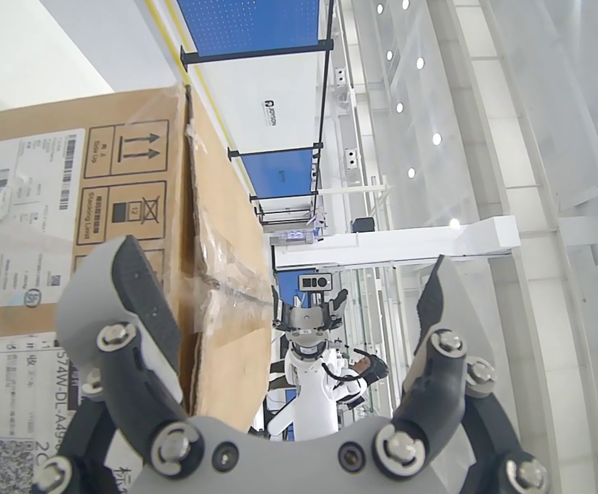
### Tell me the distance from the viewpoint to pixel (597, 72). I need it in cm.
about 355.1cm

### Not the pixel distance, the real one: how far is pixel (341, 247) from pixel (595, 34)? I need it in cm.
about 461.7cm

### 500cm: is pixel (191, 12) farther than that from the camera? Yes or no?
no

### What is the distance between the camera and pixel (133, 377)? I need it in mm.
about 67mm

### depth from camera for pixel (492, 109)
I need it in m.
about 4.920m

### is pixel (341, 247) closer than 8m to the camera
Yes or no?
yes

